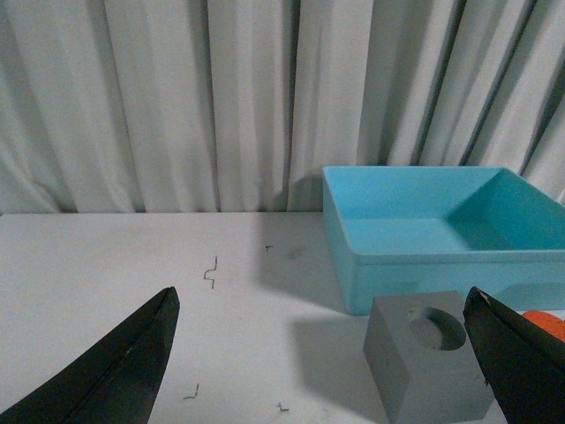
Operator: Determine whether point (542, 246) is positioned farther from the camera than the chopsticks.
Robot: I can't see the chopsticks here.
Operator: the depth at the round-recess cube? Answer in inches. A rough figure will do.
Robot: About 11 inches.
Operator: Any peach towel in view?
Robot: No.
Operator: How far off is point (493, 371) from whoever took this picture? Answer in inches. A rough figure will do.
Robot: About 3 inches.
